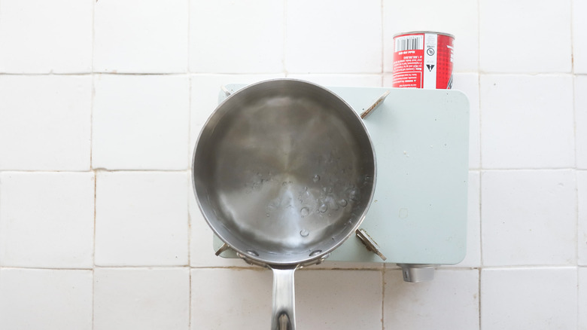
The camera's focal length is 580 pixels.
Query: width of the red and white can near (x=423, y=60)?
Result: 2.5 inches
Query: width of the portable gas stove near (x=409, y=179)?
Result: 10.9 inches
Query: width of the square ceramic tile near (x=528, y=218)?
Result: 4.5 inches
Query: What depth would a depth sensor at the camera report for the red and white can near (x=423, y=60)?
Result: 25.0 inches
